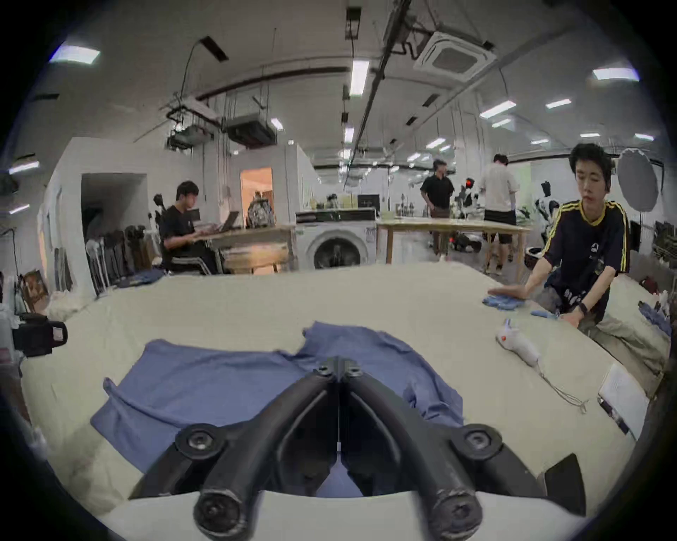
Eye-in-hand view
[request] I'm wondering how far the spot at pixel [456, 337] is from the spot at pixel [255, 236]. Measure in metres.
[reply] I get 1.55m.
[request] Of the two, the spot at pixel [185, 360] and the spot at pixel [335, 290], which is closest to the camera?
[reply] The spot at pixel [185, 360] sits closer.
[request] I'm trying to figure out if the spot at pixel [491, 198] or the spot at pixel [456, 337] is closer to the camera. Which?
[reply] The spot at pixel [456, 337].
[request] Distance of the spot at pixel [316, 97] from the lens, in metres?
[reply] It's about 5.32m away.
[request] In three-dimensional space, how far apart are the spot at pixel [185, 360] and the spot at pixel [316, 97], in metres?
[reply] It comes to 8.09m.
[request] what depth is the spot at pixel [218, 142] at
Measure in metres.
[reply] The depth is 4.56m.
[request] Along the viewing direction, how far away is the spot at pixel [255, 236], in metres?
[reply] Roughly 1.54m.
